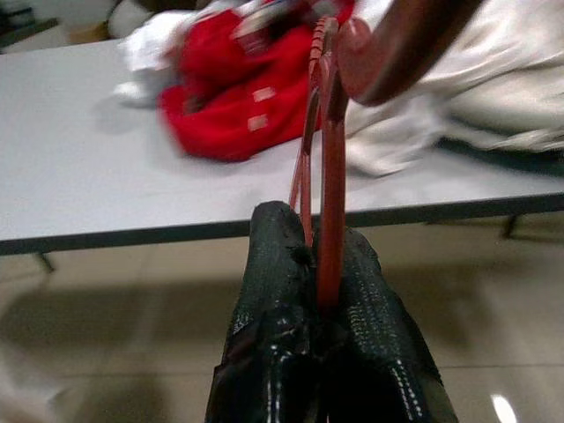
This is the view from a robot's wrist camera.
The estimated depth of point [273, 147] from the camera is 32 centimetres.
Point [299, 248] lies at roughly 7 centimetres from the camera.
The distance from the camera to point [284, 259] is 7 centimetres.
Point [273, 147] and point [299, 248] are 26 centimetres apart.
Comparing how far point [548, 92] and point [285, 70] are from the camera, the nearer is point [548, 92].
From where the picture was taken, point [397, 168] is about 26 centimetres away.
